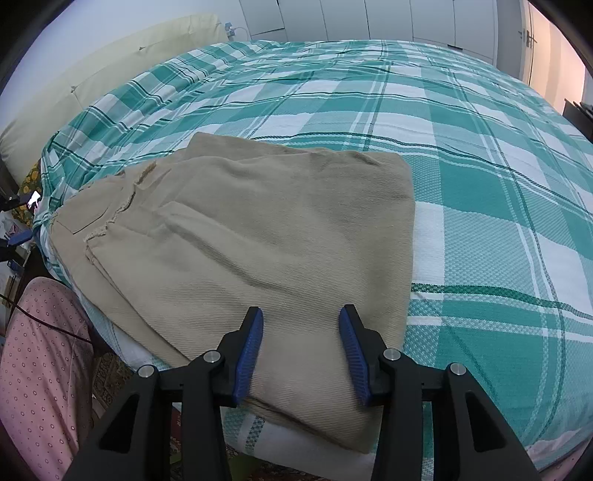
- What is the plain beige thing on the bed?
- It is a piece of cloth, possibly a garment.
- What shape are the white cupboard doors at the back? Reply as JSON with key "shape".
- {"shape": "rectangular"}
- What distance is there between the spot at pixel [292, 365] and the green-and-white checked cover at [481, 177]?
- about 23.5 centimetres
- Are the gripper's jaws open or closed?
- Open
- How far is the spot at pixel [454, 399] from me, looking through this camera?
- about 4.9 centimetres
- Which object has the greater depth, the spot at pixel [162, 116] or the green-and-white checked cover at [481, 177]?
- the spot at pixel [162, 116]
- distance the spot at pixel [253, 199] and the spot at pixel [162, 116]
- about 62.5 centimetres
